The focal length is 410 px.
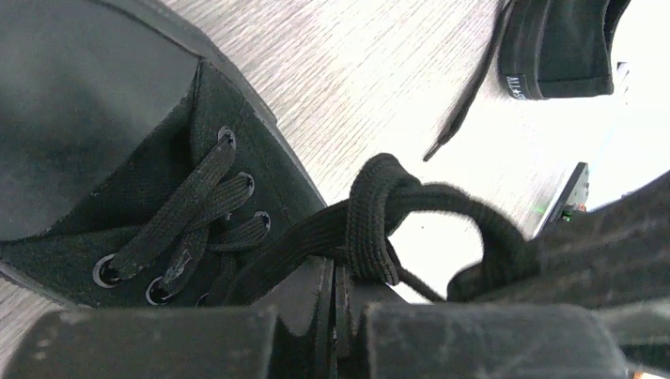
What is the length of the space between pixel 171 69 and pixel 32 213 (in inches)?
1.84

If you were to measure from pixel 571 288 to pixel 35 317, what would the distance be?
15.5cm

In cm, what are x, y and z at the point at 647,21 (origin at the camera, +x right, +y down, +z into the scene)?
(43.1, -23.3, 55.0)

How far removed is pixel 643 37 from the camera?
0.57 m

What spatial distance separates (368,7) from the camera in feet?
0.69

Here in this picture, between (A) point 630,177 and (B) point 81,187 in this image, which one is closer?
(B) point 81,187

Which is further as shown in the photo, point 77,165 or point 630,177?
point 630,177

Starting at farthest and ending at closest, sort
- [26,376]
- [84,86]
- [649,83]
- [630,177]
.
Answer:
[630,177] → [649,83] → [84,86] → [26,376]

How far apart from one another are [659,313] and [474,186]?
0.27 metres

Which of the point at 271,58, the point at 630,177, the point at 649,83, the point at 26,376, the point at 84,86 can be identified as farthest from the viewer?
the point at 630,177

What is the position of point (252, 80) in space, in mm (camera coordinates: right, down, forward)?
(-35, -46, 170)

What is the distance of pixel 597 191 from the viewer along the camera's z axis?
0.62 m

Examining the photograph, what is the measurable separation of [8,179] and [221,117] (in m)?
0.05

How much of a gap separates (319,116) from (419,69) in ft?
0.28

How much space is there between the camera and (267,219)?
0.474 feet

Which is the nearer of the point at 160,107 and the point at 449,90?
the point at 160,107

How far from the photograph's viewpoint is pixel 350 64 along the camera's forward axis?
0.681 feet

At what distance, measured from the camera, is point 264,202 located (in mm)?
143

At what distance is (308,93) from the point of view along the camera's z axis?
0.634 ft

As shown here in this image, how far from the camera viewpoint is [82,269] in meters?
0.10

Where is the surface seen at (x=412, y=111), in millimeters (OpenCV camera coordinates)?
(48, -49, 252)

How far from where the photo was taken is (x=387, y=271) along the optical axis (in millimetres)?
97
